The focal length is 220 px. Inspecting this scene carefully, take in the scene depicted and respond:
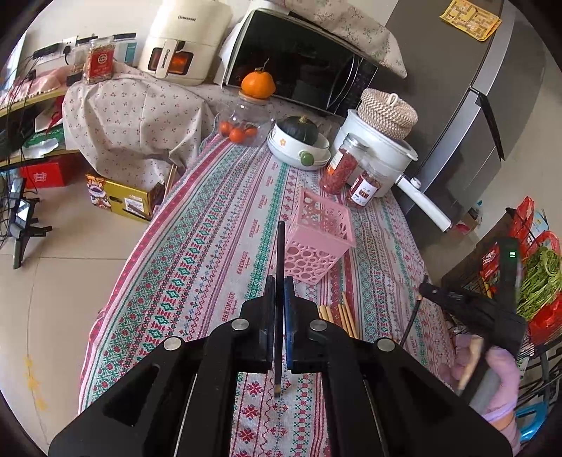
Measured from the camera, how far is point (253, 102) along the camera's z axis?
454 millimetres

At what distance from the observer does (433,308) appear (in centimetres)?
36.2

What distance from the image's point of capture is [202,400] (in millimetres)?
38

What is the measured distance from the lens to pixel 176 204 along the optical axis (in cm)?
31.8

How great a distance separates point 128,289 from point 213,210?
190mm

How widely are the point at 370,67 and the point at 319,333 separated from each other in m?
0.793

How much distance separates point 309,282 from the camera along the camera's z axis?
31.1 cm

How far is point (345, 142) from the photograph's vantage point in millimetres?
444

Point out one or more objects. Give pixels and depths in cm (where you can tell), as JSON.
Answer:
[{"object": "black chopstick", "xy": [280, 267]}, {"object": "patterned tablecloth", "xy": [196, 253], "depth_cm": 27.7}]

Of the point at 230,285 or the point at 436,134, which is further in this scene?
the point at 436,134

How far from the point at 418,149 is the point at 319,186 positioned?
443 millimetres

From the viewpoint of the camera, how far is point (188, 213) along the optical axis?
318mm

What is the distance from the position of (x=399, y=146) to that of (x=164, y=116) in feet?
2.046

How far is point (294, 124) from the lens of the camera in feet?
1.610

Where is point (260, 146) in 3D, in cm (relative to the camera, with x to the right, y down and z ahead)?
(-5.4, -22.3, 54.7)

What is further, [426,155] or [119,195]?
[426,155]

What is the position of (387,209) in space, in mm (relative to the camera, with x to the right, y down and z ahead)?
(321, -61, 592)

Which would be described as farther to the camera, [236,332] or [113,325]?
[113,325]
